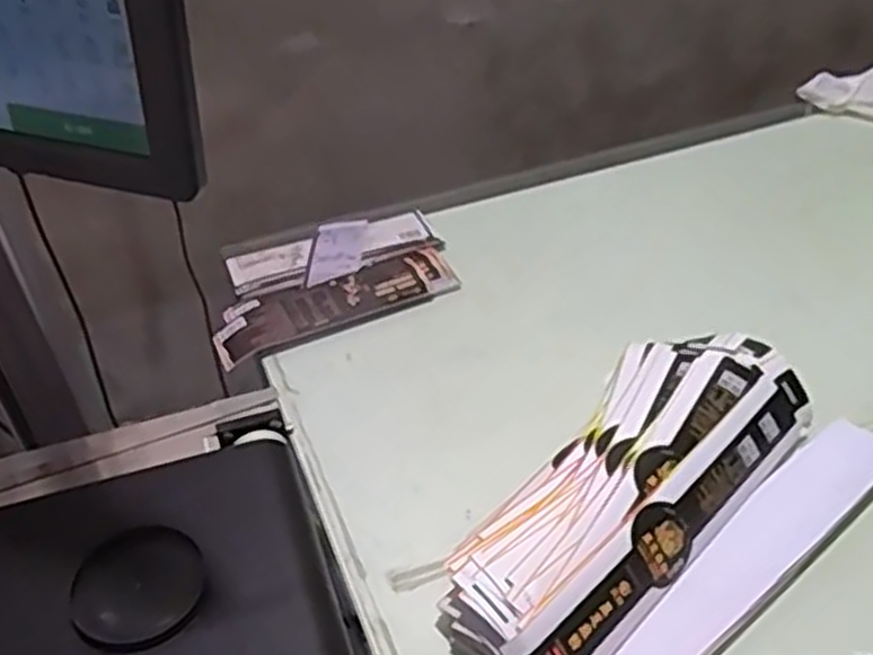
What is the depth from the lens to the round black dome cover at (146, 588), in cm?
58.7
